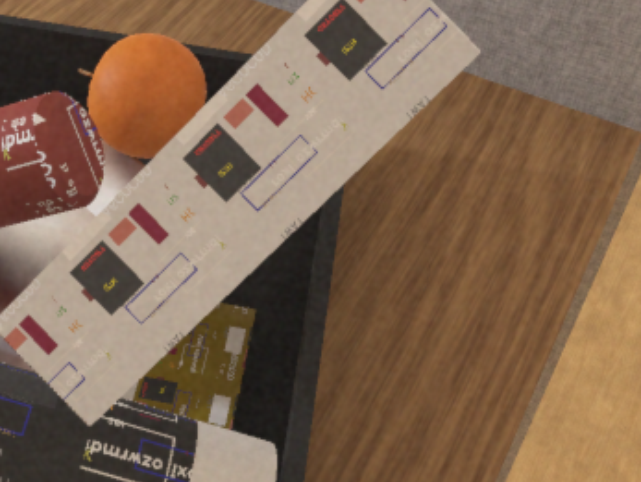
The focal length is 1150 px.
The z-distance from the camera to the box at (235,181) is 41.1cm.
As for the point at (95,113) and the point at (377,144), the farther away is the point at (95,113).
Of the two, the point at (80,270) and the point at (218,466), the one nearest the camera is the point at (80,270).
The z-distance from the camera to the point at (167,100) is 72.8cm.
The direct distance between the point at (167,100) and the box at (235,181) works out to 33.1cm.
The depth of the point at (553,15) is 92.7cm.
Along the camera's viewing axis, the point at (120,80) is 72.5cm out.
